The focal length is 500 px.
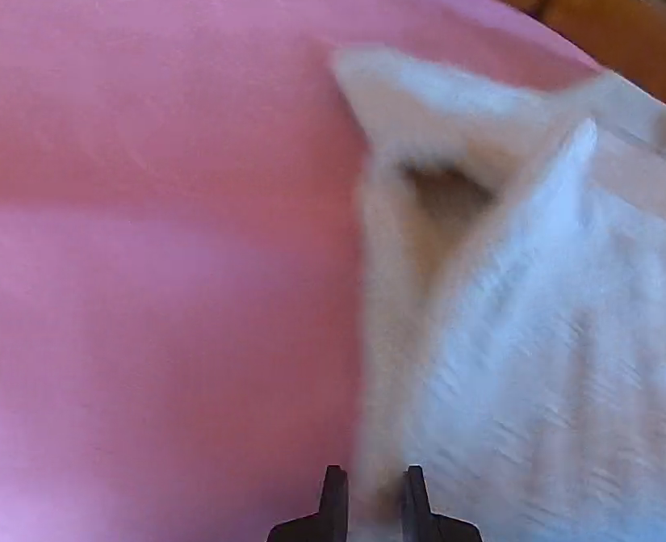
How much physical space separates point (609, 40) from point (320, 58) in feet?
1.556

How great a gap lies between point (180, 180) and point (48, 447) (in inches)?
4.66

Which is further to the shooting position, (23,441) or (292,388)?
(292,388)

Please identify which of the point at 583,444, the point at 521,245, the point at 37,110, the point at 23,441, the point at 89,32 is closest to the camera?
the point at 23,441

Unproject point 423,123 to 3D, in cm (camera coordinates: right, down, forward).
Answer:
(4.3, -7.4, 23.8)

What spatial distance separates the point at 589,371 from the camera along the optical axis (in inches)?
6.19

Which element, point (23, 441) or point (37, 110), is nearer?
point (23, 441)

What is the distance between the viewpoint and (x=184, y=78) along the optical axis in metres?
0.252

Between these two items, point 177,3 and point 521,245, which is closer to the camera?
point 521,245

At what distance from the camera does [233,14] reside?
1.067ft

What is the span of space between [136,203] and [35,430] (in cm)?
9.7

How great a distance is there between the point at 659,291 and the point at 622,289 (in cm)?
2.8

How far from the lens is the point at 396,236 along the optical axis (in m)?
0.189

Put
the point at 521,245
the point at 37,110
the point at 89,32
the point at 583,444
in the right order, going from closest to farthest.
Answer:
1. the point at 583,444
2. the point at 521,245
3. the point at 37,110
4. the point at 89,32

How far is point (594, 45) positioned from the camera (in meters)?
0.553

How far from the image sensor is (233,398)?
141mm

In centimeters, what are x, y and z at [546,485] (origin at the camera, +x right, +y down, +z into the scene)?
(6.1, 6.0, 12.3)

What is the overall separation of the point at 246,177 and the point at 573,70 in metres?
0.435

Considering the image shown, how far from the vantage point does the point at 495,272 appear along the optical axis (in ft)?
0.519

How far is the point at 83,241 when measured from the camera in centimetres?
16.6

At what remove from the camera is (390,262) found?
18.2 cm

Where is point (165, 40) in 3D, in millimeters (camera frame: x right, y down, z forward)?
(-106, -148, 278)

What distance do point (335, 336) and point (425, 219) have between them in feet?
0.224
